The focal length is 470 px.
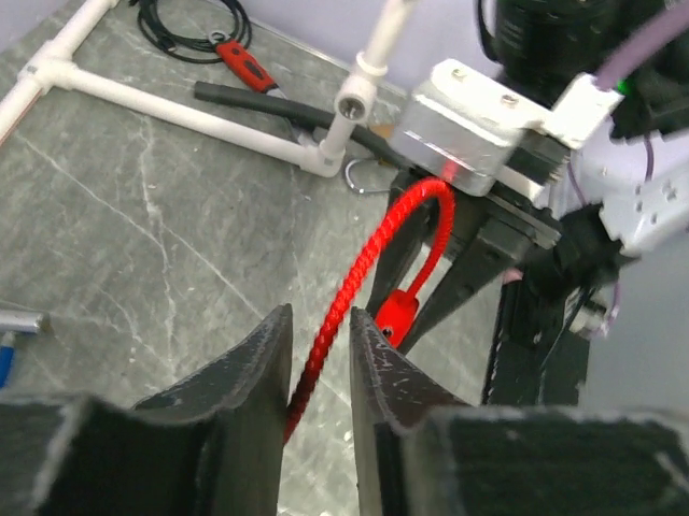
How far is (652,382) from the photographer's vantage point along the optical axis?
1.991 ft

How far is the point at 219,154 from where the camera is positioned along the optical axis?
592mm

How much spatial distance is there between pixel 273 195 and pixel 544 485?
0.57 metres

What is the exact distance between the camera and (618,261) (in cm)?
50.5

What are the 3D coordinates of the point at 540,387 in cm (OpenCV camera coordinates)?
(23.5, 15.5, 55.5)

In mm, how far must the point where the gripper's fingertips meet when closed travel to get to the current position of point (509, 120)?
91

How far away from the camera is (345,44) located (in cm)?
75.9

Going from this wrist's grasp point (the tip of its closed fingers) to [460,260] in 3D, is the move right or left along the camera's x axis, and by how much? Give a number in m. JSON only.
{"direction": "right", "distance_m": 0.064}

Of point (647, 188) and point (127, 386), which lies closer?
point (127, 386)

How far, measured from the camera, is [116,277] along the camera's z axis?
48.5cm

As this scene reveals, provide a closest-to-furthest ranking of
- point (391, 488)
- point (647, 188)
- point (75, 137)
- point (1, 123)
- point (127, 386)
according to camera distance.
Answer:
point (391, 488)
point (127, 386)
point (647, 188)
point (1, 123)
point (75, 137)

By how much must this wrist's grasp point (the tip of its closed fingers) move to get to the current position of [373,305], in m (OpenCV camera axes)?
(0.024, 0.009, 0.119)

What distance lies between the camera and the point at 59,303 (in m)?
0.46

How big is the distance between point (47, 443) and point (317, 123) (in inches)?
24.66

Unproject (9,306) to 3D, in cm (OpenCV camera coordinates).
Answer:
(-32.6, 4.7, 44.4)

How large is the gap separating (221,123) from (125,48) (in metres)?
0.19

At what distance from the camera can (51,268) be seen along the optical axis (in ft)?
1.55

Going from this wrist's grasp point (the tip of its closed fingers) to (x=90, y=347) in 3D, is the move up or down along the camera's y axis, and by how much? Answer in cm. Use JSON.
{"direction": "down", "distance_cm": 6.9}

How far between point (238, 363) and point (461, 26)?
0.71 m

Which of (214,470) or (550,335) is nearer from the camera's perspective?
(214,470)

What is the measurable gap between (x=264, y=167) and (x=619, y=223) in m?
0.42

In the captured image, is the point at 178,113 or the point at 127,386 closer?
the point at 127,386

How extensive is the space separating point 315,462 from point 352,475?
39mm

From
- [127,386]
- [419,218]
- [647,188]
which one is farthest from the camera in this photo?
[647,188]

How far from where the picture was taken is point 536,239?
8.45 inches

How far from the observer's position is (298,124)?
640 millimetres

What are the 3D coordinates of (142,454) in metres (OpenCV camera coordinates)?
(-0.020, 0.019, 0.045)
